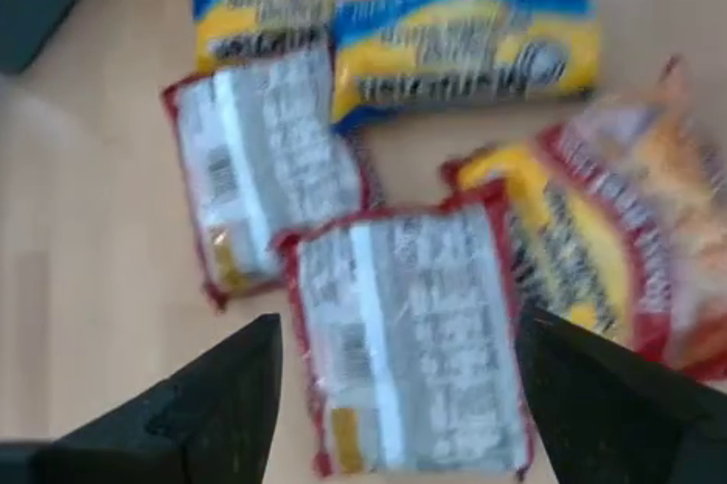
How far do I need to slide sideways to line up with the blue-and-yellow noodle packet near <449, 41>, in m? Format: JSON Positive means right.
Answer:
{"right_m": 0.04}
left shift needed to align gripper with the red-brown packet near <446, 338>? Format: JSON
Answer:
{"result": false}
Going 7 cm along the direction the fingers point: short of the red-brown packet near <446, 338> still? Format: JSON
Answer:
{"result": true}
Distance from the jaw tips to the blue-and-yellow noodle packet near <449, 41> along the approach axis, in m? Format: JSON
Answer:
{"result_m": 0.16}
